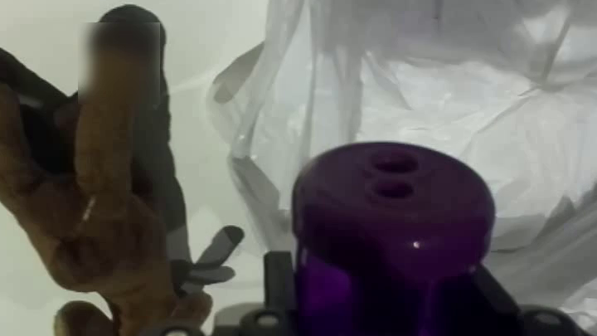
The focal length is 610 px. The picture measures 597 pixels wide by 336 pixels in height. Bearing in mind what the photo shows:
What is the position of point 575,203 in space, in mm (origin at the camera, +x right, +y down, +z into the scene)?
(164, 22, 371)

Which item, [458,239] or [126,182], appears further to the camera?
[126,182]

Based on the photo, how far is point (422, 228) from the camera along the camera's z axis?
0.133 m

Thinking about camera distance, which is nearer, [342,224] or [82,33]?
[342,224]

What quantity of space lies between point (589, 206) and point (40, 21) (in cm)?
32.2

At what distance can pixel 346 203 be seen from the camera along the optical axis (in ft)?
0.455

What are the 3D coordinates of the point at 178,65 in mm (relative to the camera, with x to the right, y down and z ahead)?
(-62, -52, 313)

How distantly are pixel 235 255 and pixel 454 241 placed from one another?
0.281m

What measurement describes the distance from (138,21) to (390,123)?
14.0cm

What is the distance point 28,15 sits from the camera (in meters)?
0.293

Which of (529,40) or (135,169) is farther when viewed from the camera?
(135,169)

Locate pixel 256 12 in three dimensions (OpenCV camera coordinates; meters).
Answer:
(-0.020, -0.074, 0.296)

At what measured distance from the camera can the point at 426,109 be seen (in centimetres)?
32.8

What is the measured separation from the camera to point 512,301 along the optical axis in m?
0.138

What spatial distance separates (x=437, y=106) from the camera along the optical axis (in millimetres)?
328

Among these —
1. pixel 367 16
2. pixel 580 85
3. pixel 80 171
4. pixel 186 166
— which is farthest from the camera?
pixel 186 166

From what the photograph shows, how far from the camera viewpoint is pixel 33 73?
311 millimetres

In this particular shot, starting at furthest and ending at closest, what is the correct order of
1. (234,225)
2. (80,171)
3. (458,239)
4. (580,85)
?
(234,225) → (580,85) → (80,171) → (458,239)

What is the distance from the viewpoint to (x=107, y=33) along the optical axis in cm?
28.4

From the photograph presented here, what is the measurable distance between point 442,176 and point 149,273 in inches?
8.83

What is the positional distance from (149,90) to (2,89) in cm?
7.2

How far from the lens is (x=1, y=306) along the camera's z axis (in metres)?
0.430
